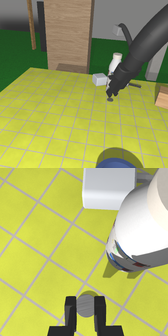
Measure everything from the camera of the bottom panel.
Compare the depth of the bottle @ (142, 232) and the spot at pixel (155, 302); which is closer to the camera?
The bottle @ (142, 232).

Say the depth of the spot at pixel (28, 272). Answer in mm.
213 millimeters.

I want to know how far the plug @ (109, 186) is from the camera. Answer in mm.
184 millimeters.

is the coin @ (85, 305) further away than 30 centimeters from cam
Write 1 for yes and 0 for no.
0

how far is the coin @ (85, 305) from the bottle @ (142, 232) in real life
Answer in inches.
4.9 inches.

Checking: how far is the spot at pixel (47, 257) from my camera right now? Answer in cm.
21.5 centimeters.

